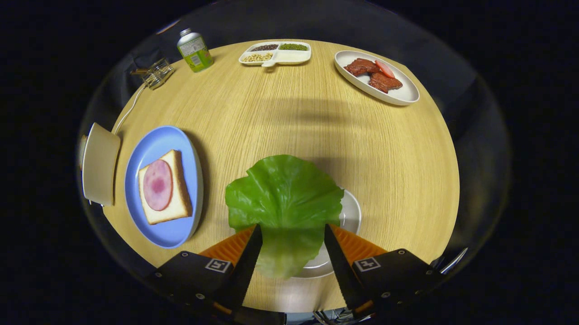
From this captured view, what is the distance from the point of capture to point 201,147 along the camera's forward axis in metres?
0.195

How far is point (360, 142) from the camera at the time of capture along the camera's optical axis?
0.194 meters

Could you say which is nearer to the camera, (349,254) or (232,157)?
(349,254)

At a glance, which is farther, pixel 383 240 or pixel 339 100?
pixel 339 100

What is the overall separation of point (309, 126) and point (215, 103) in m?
0.176

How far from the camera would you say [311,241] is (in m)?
0.133

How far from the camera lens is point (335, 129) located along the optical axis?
7.86 inches

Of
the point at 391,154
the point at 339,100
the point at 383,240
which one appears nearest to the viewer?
the point at 383,240

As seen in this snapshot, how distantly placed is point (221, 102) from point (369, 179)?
0.915 ft

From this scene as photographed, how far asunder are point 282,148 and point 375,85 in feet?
0.736

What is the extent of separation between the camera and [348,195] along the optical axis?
16.1 centimetres

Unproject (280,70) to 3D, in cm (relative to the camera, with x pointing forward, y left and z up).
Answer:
(23.5, 2.7, 22.7)

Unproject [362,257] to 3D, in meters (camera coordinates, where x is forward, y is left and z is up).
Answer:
(0.075, -0.047, -0.071)

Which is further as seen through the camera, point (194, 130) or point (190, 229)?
point (194, 130)

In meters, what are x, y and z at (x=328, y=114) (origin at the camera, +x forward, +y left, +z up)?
(0.206, -0.053, 0.093)

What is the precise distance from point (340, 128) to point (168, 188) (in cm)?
26.4

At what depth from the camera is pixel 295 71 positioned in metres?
0.234

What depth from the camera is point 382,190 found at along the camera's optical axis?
178 millimetres

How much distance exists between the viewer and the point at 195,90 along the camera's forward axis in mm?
230

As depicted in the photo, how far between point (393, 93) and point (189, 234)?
1.469 ft

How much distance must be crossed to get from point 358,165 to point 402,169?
0.262 feet

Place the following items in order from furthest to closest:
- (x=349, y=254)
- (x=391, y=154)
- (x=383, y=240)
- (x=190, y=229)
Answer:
(x=391, y=154), (x=383, y=240), (x=190, y=229), (x=349, y=254)

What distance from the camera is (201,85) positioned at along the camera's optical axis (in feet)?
0.767
